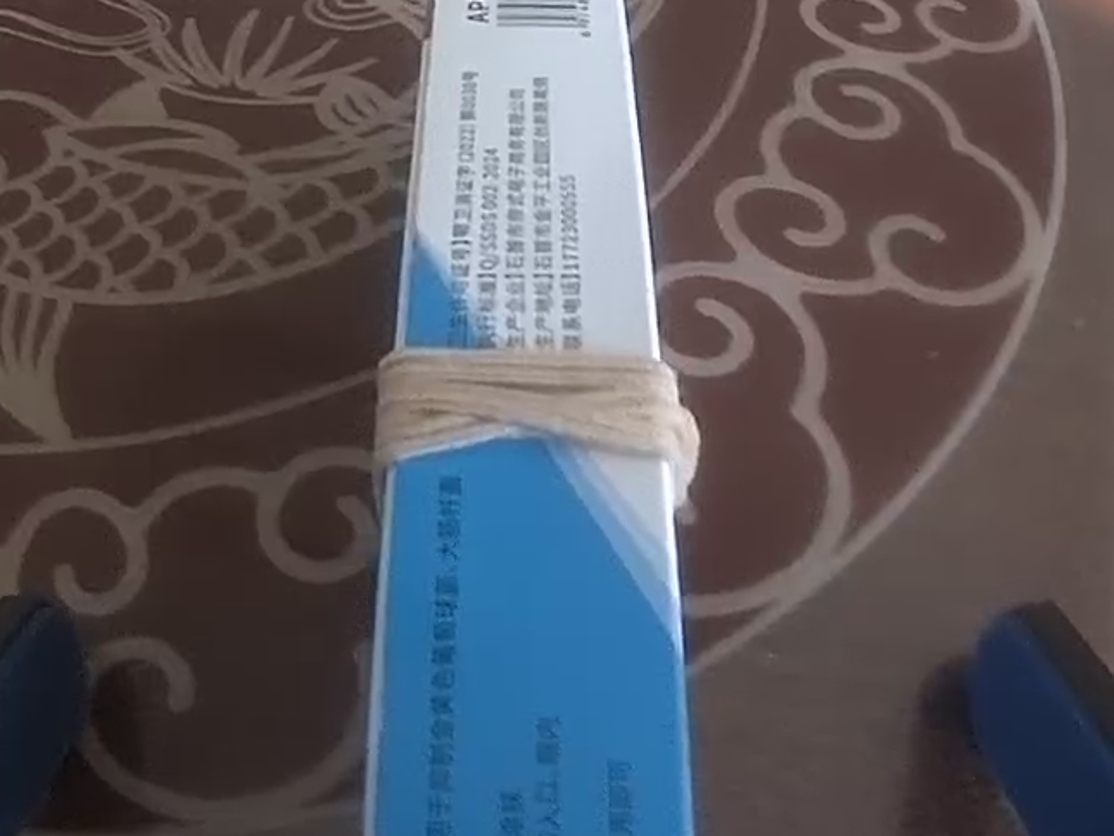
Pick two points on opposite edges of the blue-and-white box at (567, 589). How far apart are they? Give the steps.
Real span ≈ 2.5 cm
Edges: (377, 589), (681, 589)
Span in pixels = 681 − 377 = 304 px
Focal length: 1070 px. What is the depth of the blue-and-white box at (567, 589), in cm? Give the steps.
Depth = focal length × real span ÷ span in pixels = 1070 × 2.5 ÷ 304 = 8.8 cm
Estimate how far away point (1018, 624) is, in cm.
10.0
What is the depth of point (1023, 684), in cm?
9.5
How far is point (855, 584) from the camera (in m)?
0.119
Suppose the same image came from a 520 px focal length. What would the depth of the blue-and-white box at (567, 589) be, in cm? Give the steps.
Depth = focal length × real span ÷ span in pixels = 520 × 2.5 ÷ 304 = 4.3 cm
